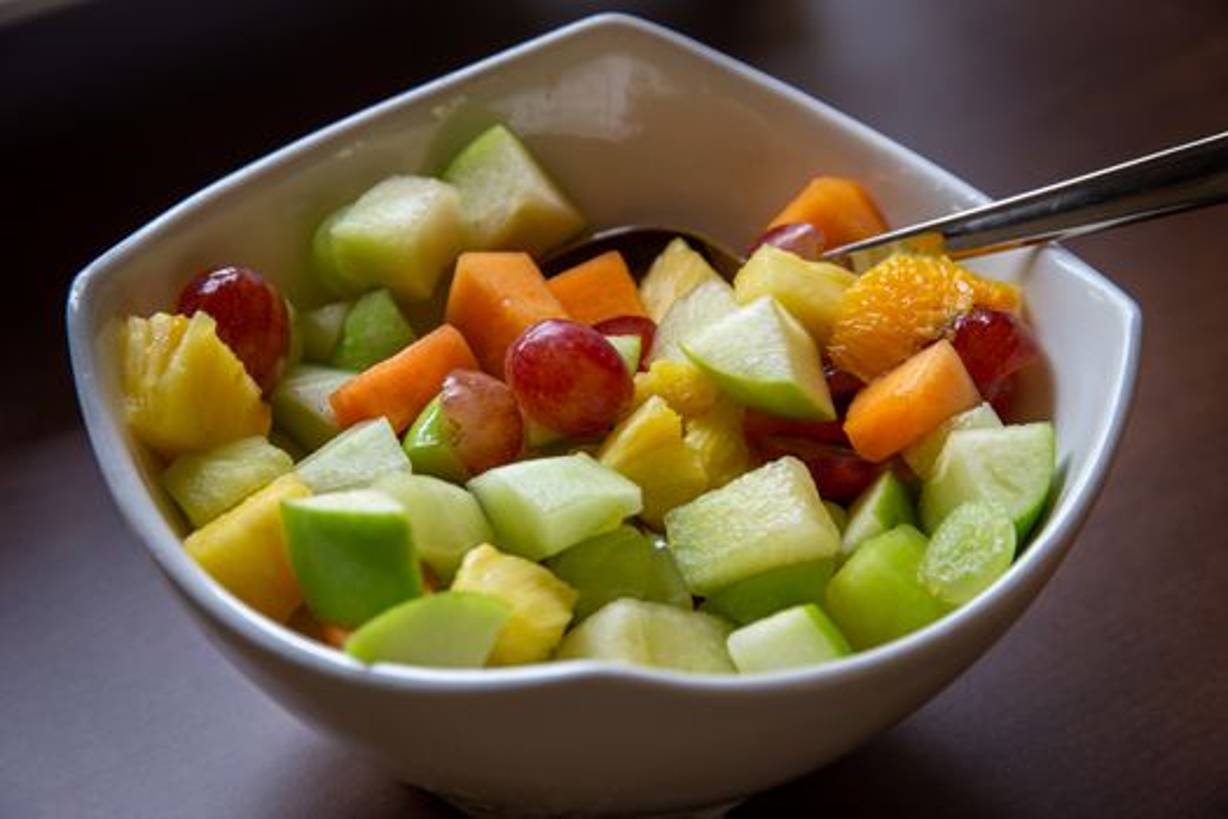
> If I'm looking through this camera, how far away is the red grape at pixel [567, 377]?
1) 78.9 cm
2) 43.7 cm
2)
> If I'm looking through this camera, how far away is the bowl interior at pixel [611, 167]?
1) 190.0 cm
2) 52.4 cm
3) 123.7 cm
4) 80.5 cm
2)
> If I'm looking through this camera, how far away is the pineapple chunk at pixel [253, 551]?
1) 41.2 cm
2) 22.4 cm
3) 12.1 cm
1)
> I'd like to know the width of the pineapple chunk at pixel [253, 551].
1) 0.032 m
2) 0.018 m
2)
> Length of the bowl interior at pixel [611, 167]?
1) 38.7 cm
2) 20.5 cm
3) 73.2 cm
2)
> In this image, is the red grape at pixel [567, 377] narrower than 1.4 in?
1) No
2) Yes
2)
